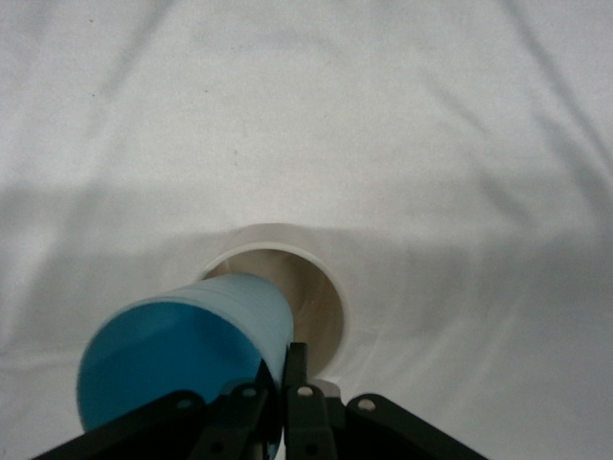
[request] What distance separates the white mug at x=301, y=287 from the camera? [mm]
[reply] Depth: 289 millimetres.
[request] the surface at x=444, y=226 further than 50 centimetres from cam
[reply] no
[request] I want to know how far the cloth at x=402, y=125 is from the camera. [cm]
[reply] It's 27.4 centimetres away.
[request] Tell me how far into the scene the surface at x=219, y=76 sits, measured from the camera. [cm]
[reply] It's about 26.0 centimetres away.
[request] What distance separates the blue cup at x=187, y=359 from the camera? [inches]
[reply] 7.8 inches from the camera.
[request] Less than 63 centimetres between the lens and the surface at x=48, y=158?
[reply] yes
